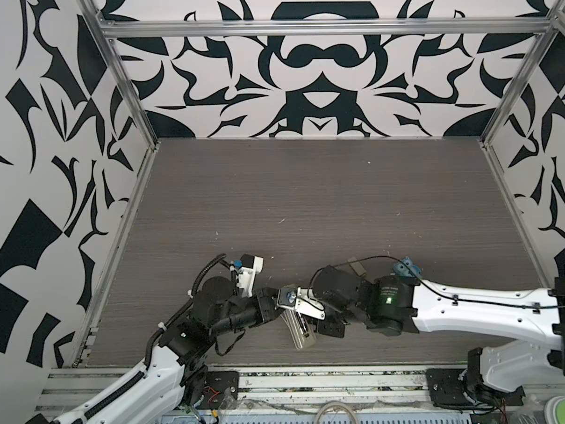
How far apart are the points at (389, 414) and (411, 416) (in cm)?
4.5
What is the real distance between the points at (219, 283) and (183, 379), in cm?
16.5
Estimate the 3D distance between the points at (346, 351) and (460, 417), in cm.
25.8
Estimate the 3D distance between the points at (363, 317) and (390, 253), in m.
0.429
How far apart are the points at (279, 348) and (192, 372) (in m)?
0.239
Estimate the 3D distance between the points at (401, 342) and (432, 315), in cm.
37.5
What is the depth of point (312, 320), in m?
0.663
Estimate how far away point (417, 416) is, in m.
0.731
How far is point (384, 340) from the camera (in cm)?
82.3
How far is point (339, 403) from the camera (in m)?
0.729
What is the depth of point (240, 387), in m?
0.766
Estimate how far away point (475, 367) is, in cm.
66.0
